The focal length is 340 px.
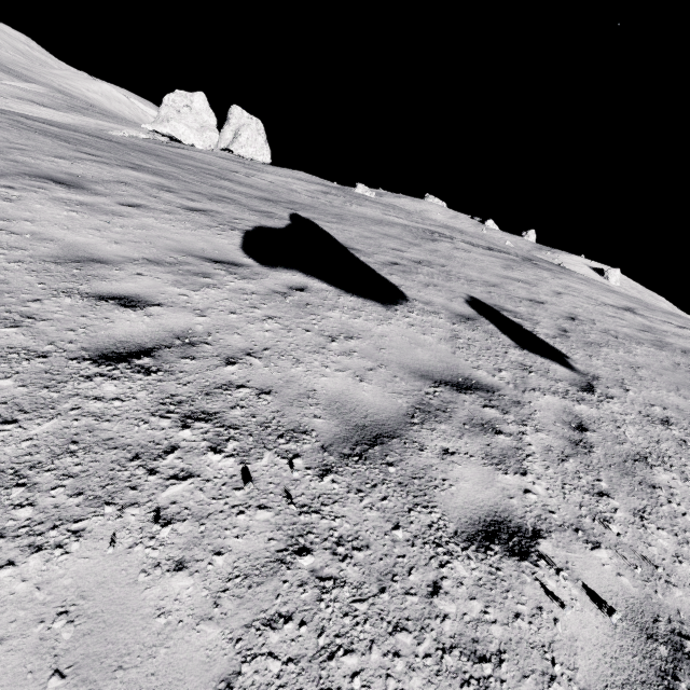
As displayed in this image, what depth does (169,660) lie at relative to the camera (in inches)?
56.1

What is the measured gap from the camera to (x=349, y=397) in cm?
332

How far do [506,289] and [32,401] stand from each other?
32.9ft

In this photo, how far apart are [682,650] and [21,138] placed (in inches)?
571

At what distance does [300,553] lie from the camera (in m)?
1.93

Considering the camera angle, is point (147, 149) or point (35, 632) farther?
point (147, 149)

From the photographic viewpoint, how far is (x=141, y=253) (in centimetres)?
488

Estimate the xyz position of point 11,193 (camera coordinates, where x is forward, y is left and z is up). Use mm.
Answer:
(5512, 5331, 2420)

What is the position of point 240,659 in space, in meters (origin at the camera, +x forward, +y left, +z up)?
(1.49, 0.45, -1.35)

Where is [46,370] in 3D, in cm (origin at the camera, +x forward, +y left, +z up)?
(259, 223, -19)

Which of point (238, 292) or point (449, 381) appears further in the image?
point (238, 292)

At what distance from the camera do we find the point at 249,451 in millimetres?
2449

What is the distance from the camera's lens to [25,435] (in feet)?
6.89

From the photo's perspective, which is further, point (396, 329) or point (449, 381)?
point (396, 329)

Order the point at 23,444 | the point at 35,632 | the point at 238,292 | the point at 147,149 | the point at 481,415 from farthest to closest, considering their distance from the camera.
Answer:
the point at 147,149 > the point at 238,292 > the point at 481,415 > the point at 23,444 > the point at 35,632

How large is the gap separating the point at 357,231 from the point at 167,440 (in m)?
10.4

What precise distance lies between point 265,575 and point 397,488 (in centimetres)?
108

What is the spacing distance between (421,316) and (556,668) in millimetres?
4545

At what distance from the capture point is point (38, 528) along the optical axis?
1.70 metres

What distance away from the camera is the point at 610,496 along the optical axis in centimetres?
308

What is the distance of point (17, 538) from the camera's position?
164cm

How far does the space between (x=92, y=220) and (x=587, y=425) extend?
299 inches

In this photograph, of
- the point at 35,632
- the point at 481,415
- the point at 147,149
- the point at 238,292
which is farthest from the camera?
the point at 147,149
